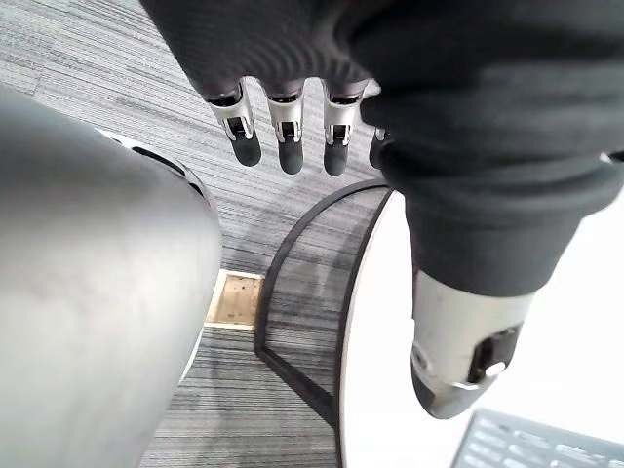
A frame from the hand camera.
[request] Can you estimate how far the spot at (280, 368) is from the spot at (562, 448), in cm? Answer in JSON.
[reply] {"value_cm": 37.8}
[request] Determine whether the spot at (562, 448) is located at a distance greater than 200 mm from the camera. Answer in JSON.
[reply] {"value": true}
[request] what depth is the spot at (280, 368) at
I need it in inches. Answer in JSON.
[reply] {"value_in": 19.9}
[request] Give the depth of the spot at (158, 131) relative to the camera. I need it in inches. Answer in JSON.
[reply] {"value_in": 22.2}
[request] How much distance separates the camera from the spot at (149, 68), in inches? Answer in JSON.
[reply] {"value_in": 22.4}
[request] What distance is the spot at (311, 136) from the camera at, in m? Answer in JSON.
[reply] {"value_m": 0.696}
